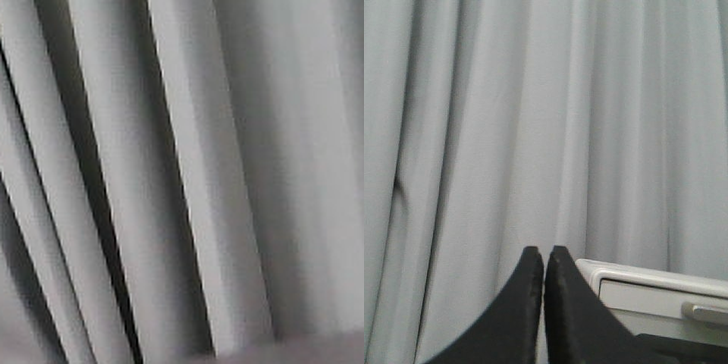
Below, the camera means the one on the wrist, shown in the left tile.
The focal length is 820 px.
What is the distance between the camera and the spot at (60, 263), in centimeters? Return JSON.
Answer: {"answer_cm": 62.0}
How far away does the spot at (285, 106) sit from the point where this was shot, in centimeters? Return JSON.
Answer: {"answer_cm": 64.1}
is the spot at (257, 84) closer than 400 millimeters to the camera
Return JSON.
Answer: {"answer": false}
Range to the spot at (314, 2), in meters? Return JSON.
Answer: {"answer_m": 0.629}
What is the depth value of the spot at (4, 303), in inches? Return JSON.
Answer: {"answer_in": 24.9}
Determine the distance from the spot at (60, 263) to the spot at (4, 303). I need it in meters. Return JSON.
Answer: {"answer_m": 0.059}
